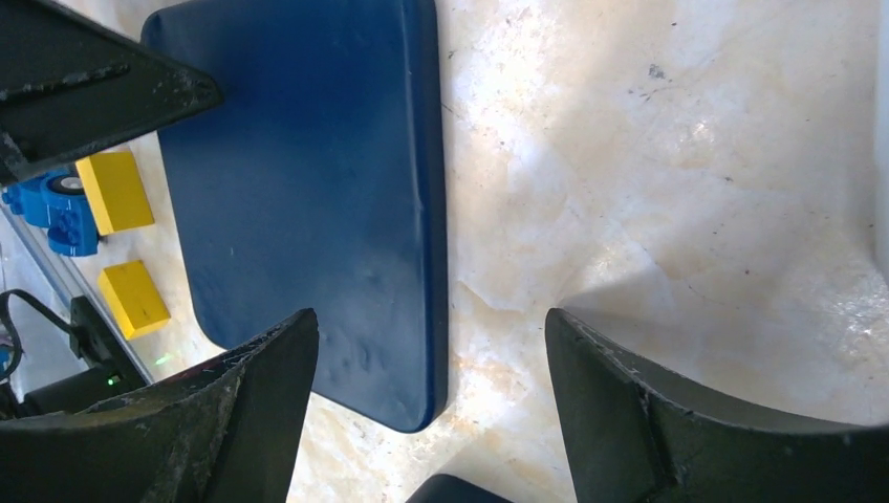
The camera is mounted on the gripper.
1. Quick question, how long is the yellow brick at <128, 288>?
approx. 53 mm
